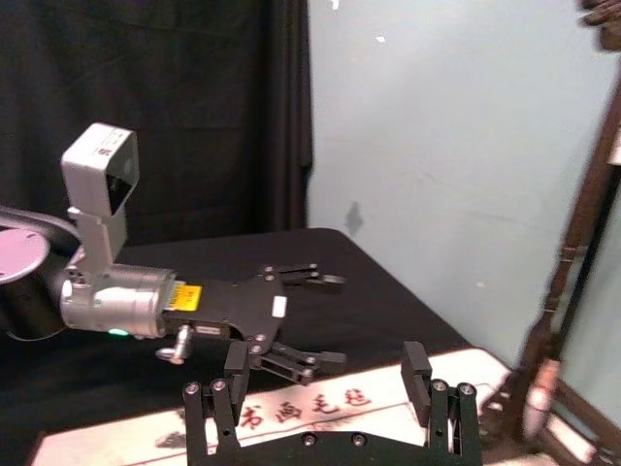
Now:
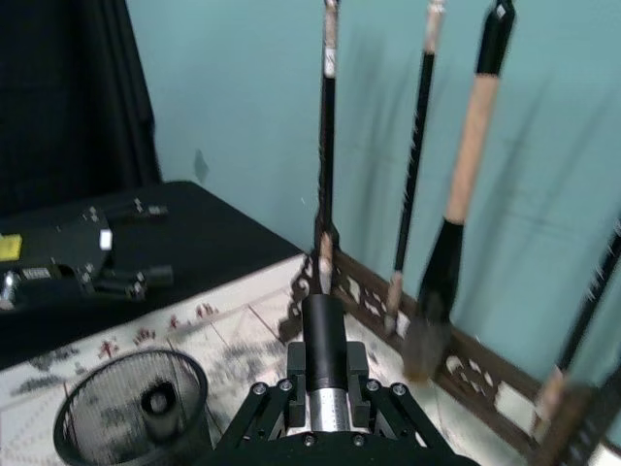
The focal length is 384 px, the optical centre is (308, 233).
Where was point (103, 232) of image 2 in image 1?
[277, 298]
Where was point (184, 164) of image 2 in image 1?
[336, 213]
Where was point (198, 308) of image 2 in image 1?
[348, 392]
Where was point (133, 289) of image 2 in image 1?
[302, 374]
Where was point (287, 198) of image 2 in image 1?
[458, 277]
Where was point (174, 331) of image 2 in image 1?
[320, 415]
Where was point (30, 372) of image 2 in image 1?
[176, 424]
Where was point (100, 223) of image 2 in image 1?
[274, 285]
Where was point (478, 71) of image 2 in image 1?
out of view
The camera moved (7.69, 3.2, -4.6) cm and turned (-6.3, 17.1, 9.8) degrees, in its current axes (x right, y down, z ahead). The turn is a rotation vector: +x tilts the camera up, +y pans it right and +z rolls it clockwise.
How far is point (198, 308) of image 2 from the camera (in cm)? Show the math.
Match in image 1: (348, 392)
Lens distortion: small
Without the rotation = (348, 392) rotated by (6.3, -17.1, -9.8) degrees = (256, 346)
Shift in x = 256 - 198 = 58 px
Pixels from centre = 256 - 308 = -52 px
Depth = (focal length * move right - pixels from centre * move ahead) / shift = (384 * 7.69 - (-52) * (-4.6)) / 58 = (2952.96 - 239.2) / 58 = 2713.76 / 58 = 46.8 cm
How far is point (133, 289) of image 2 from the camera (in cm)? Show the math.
Match in image 1: (302, 374)
Lens distortion: small
Without the rotation = (302, 374) rotated by (6.3, -17.1, -9.8) degrees = (207, 341)
Shift in x = 207 - 133 = 74 px
Pixels from centre = 207 - 308 = -101 px
Depth = (focal length * move right - pixels from centre * move ahead) / shift = (384 * 7.69 - (-101) * (-4.6)) / 74 = (2952.96 - 464.6) / 74 = 2488.36 / 74 = 33.6 cm
